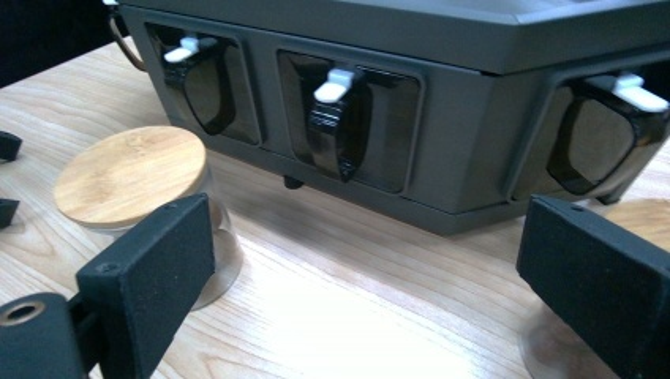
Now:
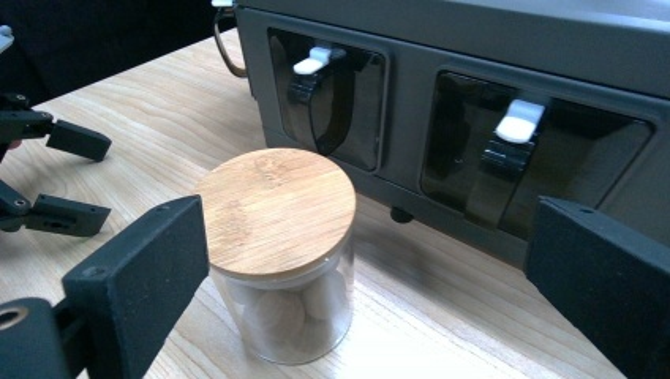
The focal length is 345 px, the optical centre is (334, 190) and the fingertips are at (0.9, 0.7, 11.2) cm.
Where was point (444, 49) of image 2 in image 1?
[277, 32]
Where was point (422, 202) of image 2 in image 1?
[298, 166]
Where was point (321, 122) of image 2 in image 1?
[209, 105]
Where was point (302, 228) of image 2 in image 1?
[154, 185]
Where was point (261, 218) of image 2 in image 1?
[122, 181]
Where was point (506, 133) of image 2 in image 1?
[321, 96]
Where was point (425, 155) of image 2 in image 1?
[288, 124]
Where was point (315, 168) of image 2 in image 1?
[176, 139]
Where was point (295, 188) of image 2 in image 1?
[156, 156]
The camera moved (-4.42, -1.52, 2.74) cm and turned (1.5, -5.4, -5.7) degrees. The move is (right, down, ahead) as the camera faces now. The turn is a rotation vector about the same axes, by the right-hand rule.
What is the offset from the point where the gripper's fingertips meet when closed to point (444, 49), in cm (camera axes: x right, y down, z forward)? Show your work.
Match in image 1: (277, 32)
Lens distortion: small
Corrected for the turn = (277, 32) rotated by (-1.5, 5.4, 5.7) degrees = (326, 41)
Shift in x = 326 - 444 = -118 px
Pixels from centre = 326 - 334 = -8 px
Depth = (focal length · move right - pixels from centre · move ahead) / shift = (345 · (-4.42) - (-8) · 2.74) / (-118) = (-1524.9 - (-21.92)) / (-118) = -1502.98 / (-118) = 12.7 cm
Right of the camera = (x - centre x) · depth / focal length = (444 - 334) · 12.7 / 345 = 4.0 cm
Down from the camera = (y - centre y) · depth / focal length = (49 - 190) · 12.7 / 345 = -5.2 cm
From the fingertips = (right, down, depth) - fingertips = (4.0, -5.2, 12.7) - (0.9, 0.7, 11.2) = (3.1, -5.9, 1.5) cm
Would the fingertips close on that exact spot? no
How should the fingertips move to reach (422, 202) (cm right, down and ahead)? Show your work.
Match in image 1: (298, 166)
Lens distortion: small
Corrected for the turn = (298, 166) rotated by (-1.5, 5.4, 5.7) degrees = (333, 173)
Shift in x = 333 - 422 = -89 px
Pixels from centre = 333 - 334 = -1 px
Depth = (focal length · move right - pixels from centre · move ahead) / shift = (345 · (-4.42) - (-1) · 2.74) / (-89) = (-1524.9 - (-2.74)) / (-89) = -1522.16 / (-89) = 17.1 cm
Right of the camera = (x - centre x) · depth / focal length = (422 - 334) · 17.1 / 345 = 4.4 cm
Down from the camera = (y - centre y) · depth / focal length = (202 - 190) · 17.1 / 345 = 0.6 cm
From the fingertips = (right, down, depth) - fingertips = (4.4, 0.6, 17.1) - (0.9, 0.7, 11.2) = (3.5, -0.1, 5.9) cm
Would the fingertips close on that exact spot? no
